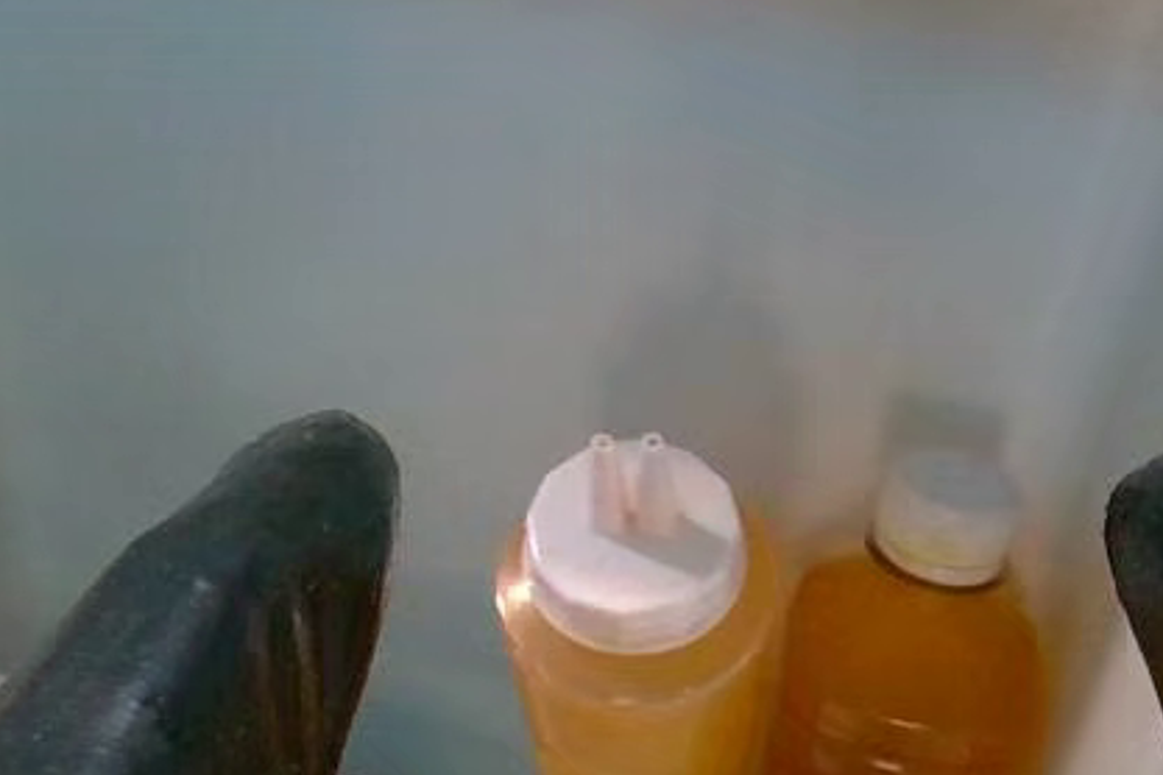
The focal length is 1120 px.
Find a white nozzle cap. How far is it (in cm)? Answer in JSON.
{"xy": [631, 553], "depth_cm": 20.4}
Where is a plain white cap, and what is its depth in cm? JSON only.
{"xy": [946, 517], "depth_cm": 22.0}
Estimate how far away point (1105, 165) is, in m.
0.216
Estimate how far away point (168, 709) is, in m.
0.061
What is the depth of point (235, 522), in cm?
7.4
